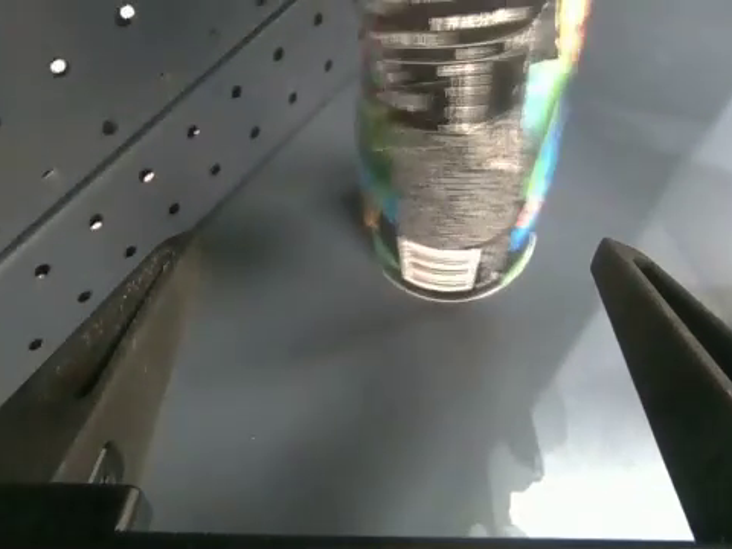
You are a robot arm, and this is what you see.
[request] The surface at 244,423 closer than 30 centimeters to the lens?
[reply] yes
[request] Is the surface at 706,513 more remote from the camera than the surface at 260,511?
[reply] no
[request] What's the depth to the chip can at pixel 458,153?
[reply] 14.2 centimeters
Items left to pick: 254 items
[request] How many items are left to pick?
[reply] There are 254 items left to pick.
[request] how far away is the surface at 160,183 from the camera in this shot
[reply] 19.1 centimeters
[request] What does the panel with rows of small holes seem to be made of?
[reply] The panel seems to be made of metal.
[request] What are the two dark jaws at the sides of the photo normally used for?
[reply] Gripping and picking up objects
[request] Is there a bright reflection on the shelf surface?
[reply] Yes, there is a bright reflection on the shelf surface.
